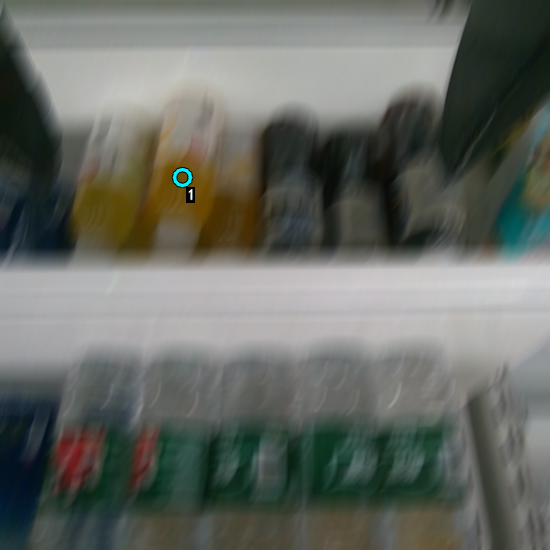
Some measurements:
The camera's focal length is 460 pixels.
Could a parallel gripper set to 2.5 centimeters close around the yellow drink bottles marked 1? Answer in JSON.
{"value": false}
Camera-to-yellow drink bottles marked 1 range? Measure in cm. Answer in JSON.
{"value_cm": 45.2}
